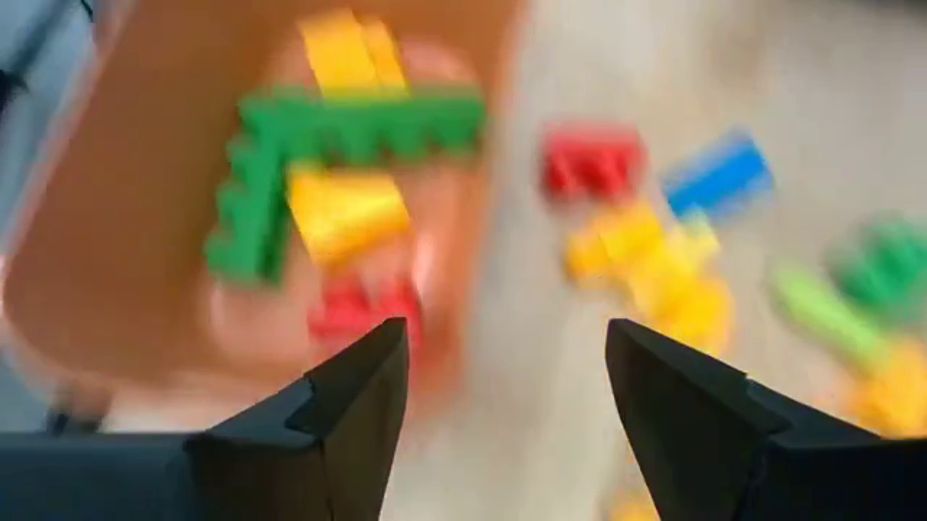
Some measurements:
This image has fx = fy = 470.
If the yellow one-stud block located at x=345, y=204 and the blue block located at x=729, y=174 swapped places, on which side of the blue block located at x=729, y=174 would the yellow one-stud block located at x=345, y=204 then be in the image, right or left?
Right

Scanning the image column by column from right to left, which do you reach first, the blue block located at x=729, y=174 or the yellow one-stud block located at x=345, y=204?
The blue block

